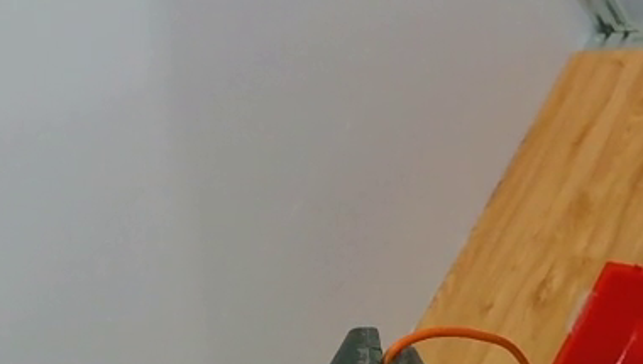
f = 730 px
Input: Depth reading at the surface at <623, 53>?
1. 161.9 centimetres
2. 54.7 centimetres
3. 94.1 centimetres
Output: 3
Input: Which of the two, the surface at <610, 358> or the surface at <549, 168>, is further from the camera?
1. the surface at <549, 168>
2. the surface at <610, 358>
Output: 1
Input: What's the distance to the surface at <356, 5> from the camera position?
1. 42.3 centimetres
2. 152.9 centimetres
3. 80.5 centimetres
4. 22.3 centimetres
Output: 3
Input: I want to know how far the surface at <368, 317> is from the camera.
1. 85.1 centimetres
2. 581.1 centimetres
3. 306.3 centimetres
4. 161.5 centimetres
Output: 1
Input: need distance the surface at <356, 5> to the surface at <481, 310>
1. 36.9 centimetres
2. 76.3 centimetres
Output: 1
